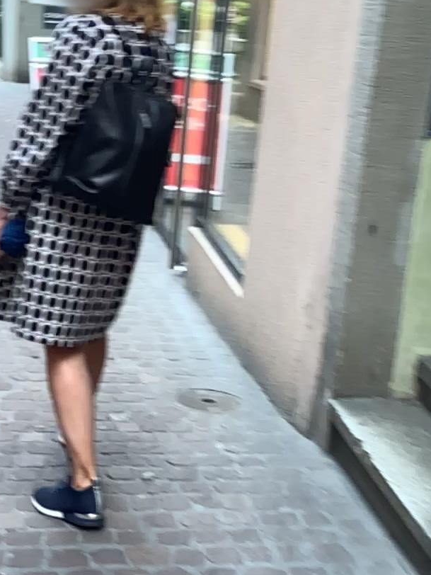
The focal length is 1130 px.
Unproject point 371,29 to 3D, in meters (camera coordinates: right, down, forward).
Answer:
(0.45, -0.75, 3.30)

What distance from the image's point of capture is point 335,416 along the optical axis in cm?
356

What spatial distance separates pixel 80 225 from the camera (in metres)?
2.92

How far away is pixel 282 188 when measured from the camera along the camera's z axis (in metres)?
4.23

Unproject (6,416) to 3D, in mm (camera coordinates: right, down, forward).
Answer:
(-724, 446, 3889)

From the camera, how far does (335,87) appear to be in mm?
3797

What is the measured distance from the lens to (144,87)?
9.49ft

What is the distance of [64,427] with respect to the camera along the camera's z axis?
3048 millimetres

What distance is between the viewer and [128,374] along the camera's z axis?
4440mm

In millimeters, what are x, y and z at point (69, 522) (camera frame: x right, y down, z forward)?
(-395, 637, 3046)

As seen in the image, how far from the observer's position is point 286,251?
4.13 meters

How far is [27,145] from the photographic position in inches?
113
